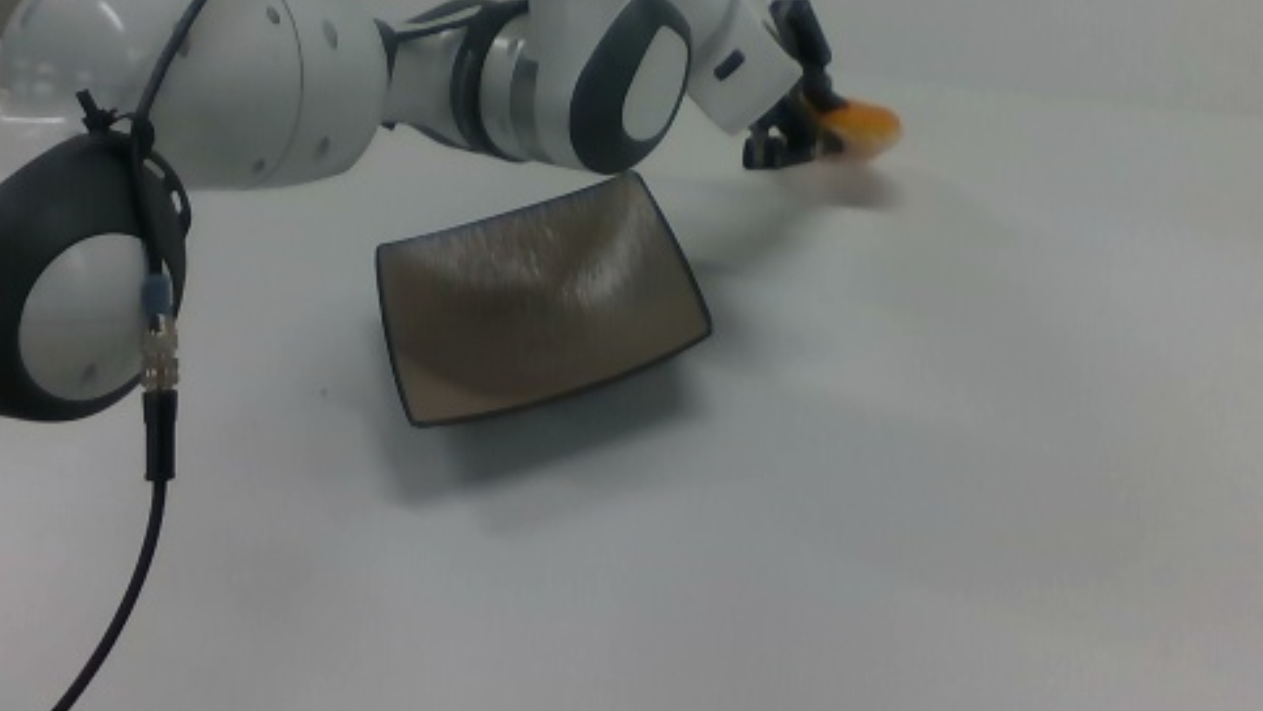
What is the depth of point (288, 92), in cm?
73.7
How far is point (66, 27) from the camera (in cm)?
68.1
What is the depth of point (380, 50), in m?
0.79
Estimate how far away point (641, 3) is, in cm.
93.3
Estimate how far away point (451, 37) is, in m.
0.98
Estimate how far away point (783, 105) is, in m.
1.11
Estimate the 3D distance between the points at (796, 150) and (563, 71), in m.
0.27
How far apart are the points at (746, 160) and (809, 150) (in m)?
0.06
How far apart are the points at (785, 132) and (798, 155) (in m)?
0.03
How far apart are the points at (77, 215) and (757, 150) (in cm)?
58.3
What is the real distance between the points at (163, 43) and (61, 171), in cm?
8.6
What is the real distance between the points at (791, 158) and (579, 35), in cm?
25.8
